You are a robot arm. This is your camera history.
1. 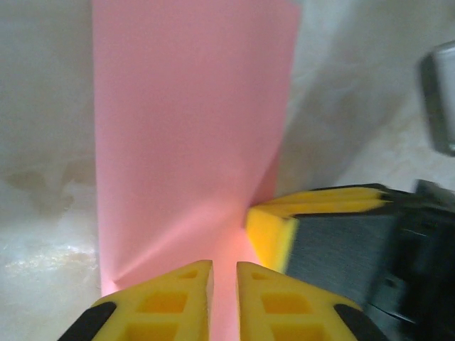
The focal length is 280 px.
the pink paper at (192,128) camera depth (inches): 4.7
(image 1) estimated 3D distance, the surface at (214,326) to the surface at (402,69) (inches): 7.7
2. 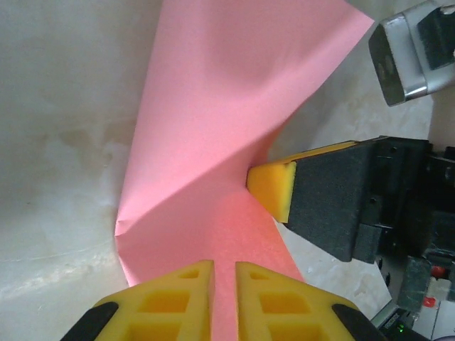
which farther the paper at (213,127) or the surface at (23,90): paper at (213,127)
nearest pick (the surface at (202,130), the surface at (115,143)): surface at (115,143)
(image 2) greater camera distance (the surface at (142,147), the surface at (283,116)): surface at (283,116)
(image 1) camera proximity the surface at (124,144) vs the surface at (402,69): surface at (124,144)
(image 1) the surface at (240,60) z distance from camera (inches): 4.8
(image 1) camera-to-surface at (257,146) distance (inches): 5.5
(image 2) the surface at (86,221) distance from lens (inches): 4.7
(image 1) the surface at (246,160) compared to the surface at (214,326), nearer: surface at (246,160)
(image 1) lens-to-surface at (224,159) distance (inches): 5.2
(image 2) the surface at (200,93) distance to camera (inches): 5.5
